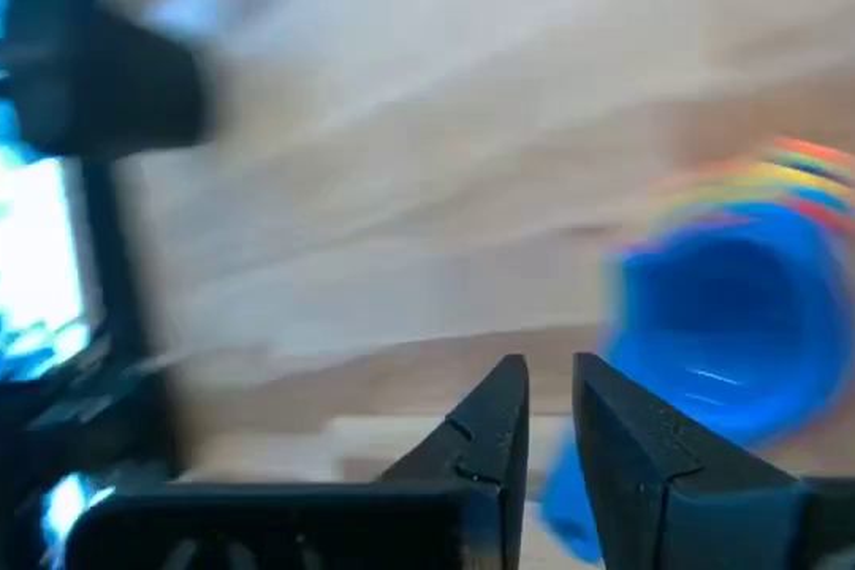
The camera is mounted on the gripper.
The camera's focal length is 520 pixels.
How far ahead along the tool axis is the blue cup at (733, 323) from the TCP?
34 millimeters in the pointing direction.
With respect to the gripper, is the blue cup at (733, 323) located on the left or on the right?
Hmm, right.
